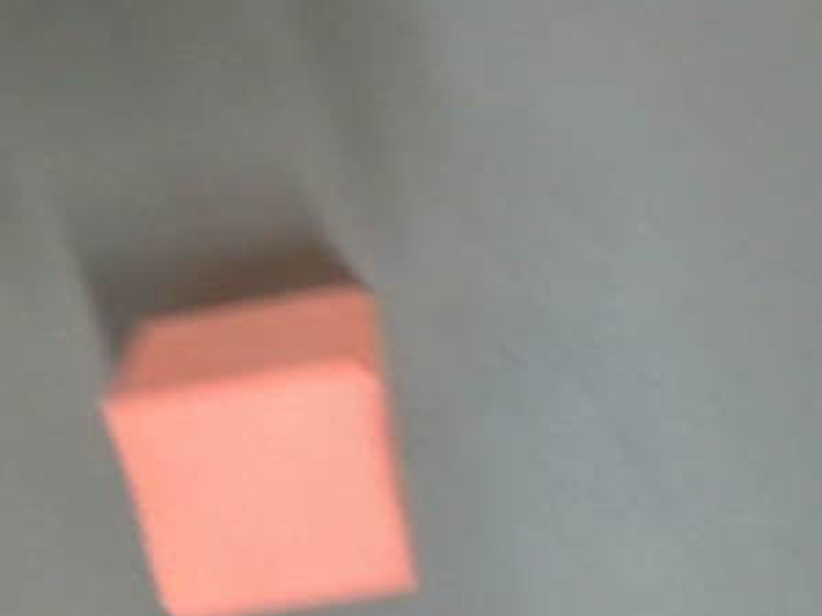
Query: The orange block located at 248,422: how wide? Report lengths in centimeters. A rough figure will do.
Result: 6 centimeters
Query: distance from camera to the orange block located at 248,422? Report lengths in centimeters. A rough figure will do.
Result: 23 centimeters
